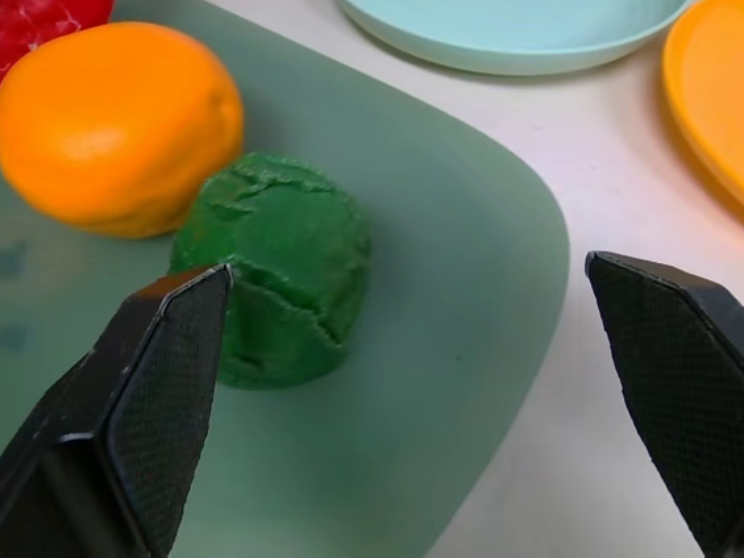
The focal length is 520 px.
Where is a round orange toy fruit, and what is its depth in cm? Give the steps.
Position in the image: (117, 117)
Opposite edges: (41, 211), (187, 37)
Apparent size = √((187 - 41)² + (211 - 37)²) = 227 px
True size ≈ 6.8 cm
Depth = focal length × true size / apparent size = 520 × 6.8 / 227 = 15.6 cm
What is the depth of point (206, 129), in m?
0.15
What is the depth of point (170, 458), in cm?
7.0
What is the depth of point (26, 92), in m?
0.14
